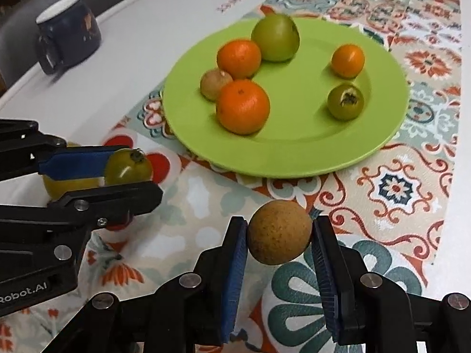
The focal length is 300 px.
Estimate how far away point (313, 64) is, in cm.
28.5
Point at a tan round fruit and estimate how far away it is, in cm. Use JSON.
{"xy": [279, 227], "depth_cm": 10.5}
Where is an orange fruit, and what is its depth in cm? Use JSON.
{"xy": [241, 102], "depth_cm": 20.8}
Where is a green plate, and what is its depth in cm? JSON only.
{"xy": [300, 141], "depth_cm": 22.4}
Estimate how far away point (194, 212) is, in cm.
19.5
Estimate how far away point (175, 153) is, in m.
0.23
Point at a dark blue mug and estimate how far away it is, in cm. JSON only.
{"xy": [68, 30], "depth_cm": 29.6}
